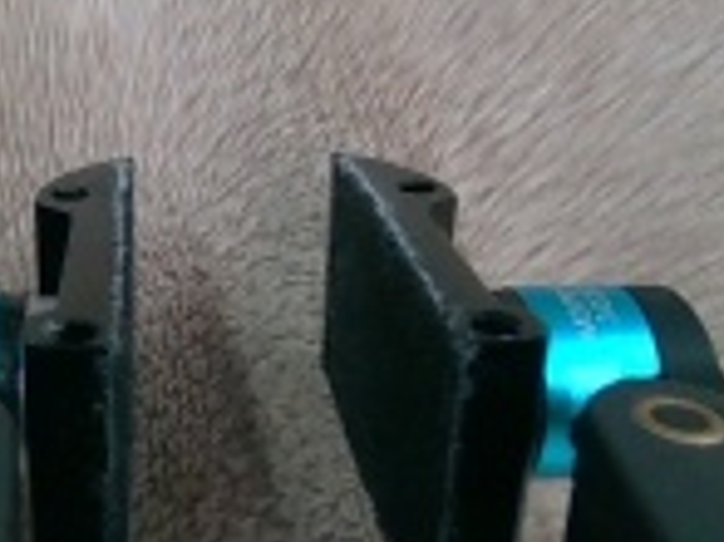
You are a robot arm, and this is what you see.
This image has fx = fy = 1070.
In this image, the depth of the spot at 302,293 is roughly 5.8 inches.
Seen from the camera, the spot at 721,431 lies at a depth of 2.9 inches.
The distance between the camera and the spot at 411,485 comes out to 3.5 inches.
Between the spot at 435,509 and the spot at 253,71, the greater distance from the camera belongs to the spot at 253,71.
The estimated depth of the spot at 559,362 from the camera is 3.2 inches.
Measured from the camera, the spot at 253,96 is 6.3 inches away.
